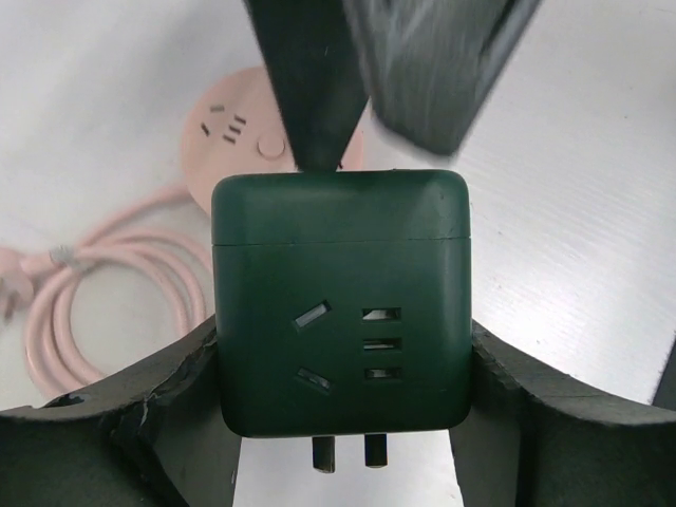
Query: Next: depth of the surface at column 522, row 306 minus depth of the surface at column 456, row 409. (Unit: inches)
Result: 6.4 inches
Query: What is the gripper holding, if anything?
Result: A dark green cube-shaped socket
Query: Work out how far the pink round socket seen at column 238, row 120 is from the dark green cube socket seen at column 342, row 306. (Unit: inches)
Result: 8.5 inches
Query: whether the surface at column 464, row 216 is farther from the viewer than the pink round socket seen at column 238, row 120
Return a boolean.
Result: False
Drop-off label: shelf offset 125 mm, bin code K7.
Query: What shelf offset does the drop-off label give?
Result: The label gives a shelf offset of 125 mm.
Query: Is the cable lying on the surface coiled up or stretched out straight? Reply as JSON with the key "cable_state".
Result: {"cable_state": "coiled"}
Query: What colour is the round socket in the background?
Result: The round socket is pink.
Query: Depth reading at the dark green cube socket seen at column 342, row 306? (Unit: inches)
Result: 3.8 inches
